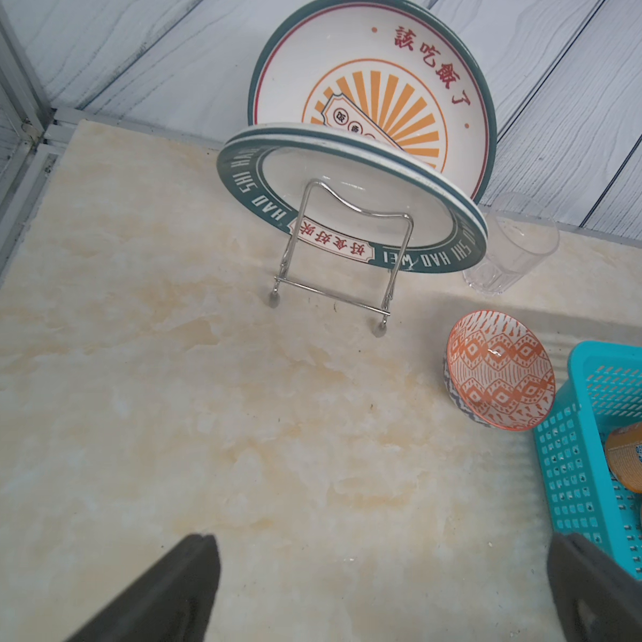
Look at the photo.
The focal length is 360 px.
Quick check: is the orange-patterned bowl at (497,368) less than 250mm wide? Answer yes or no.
Yes
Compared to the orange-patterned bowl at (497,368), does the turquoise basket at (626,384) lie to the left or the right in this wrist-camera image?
Right
